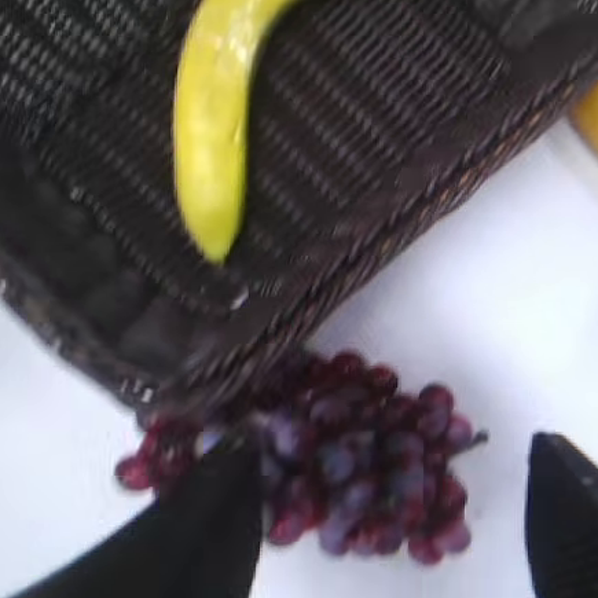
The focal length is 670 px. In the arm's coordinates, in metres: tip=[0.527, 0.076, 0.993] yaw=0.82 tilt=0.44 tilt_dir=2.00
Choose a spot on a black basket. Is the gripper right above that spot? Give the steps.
Black basket: at (396, 95)
Spot straight below the gripper: (315, 388)
Gap right in the picture ≈ 0.040 m
Gap up in the picture ≈ 0.146 m
Picture right, in the arm's axes = (cos(yaw), sin(yaw)) = (cos(0.82), sin(0.82)) = (0.682, 0.731)
Picture up, in the arm's axes = (-sin(yaw), cos(yaw)) = (-0.731, 0.682)
Move = gap right * picture right + gap up * picture up = 0.040 * (0.682, 0.731) + 0.146 * (-0.731, 0.682) = (-0.079, 0.129) m
Goal = tip + move = (0.527, 0.076) + (-0.079, 0.129) = (0.448, 0.205) m
Length of the move = sqrt((-0.079)^2 + 0.129^2) = 0.151 m
Lined up (within 0.02 m)? 0.151 >= 0.02, so no
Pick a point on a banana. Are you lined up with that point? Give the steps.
Banana: at (231, 22)
Spot straight below the gripper: (315, 388)
Gap right in the picture ≈ -0.040 m
Gap up in the picture ≈ 0.170 m
Picture right, in the arm's axes = (cos(yaw), sin(yaw)) = (cos(0.82), sin(0.82)) = (0.682, 0.731)
Picture up, in the arm's axes = (-sin(yaw), cos(yaw)) = (-0.731, 0.682)
Move = gap right * picture right + gap up * picture up = -0.040 * (0.682, 0.731) + 0.170 * (-0.731, 0.682) = (-0.152, 0.087) m
Goal = tip + move = (0.527, 0.076) + (-0.152, 0.087) = (0.375, 0.163) m
Length of the move = sqrt((-0.152)^2 + 0.087^2) = 0.175 m
Lined up (within 0.02 m)? 0.175 >= 0.02, so no
